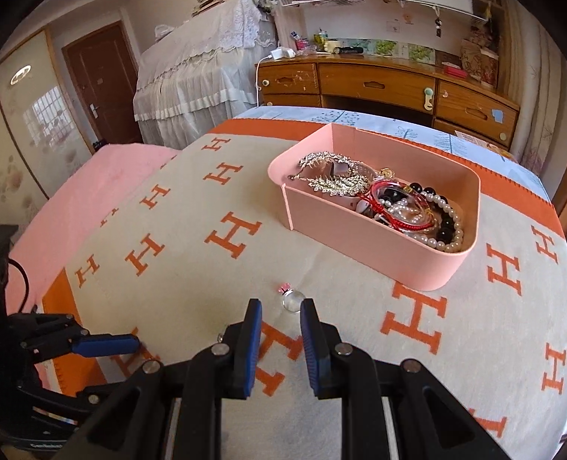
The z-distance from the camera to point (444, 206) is 16.6 cm.
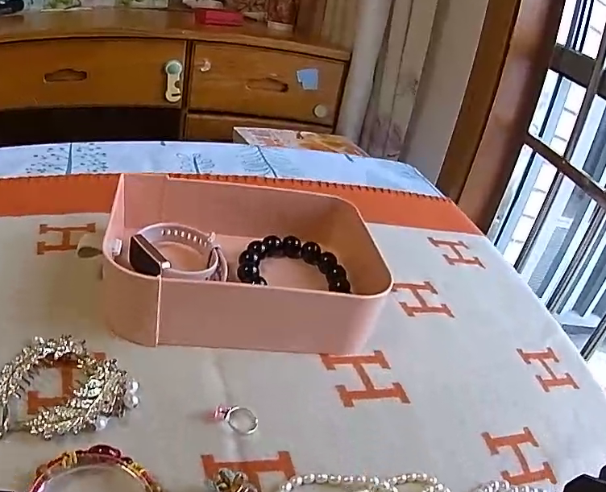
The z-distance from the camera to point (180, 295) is 25.8 cm.
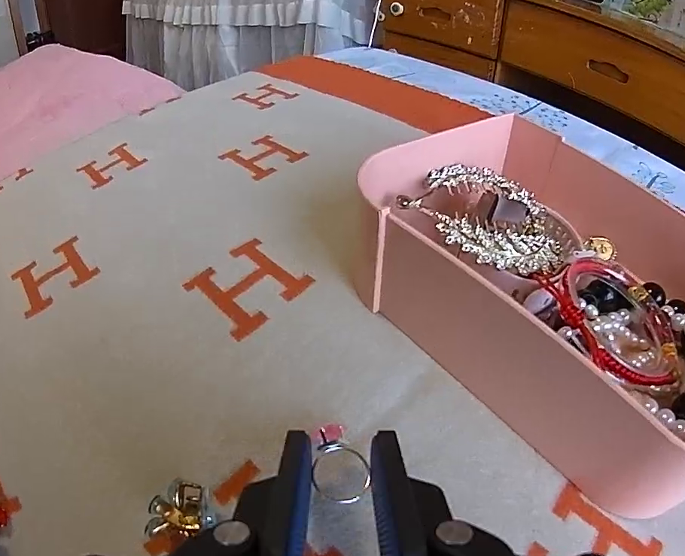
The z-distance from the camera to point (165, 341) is 17.3 cm.
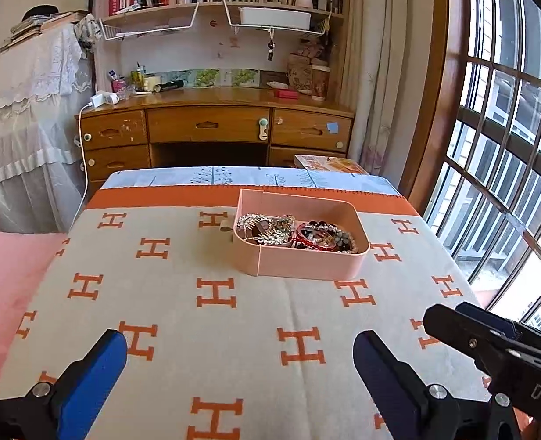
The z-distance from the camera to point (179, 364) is 22.0 cm.
